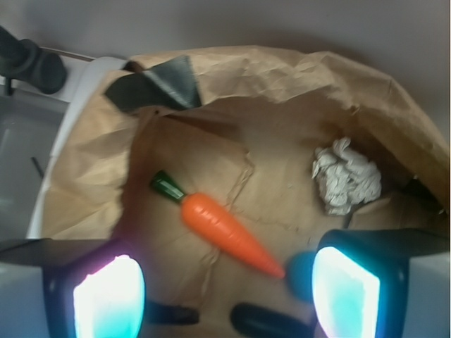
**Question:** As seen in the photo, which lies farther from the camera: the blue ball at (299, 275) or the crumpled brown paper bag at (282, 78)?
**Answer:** the blue ball

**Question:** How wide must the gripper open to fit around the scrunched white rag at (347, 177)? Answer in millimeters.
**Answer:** 42 millimeters

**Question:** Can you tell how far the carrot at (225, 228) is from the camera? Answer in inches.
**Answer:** 7.0 inches

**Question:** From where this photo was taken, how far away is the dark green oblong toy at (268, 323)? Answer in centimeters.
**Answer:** 17.7 centimeters

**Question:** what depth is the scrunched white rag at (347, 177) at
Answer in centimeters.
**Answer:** 16.4 centimeters

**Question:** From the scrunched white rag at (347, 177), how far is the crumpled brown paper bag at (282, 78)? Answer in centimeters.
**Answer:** 10.0 centimeters

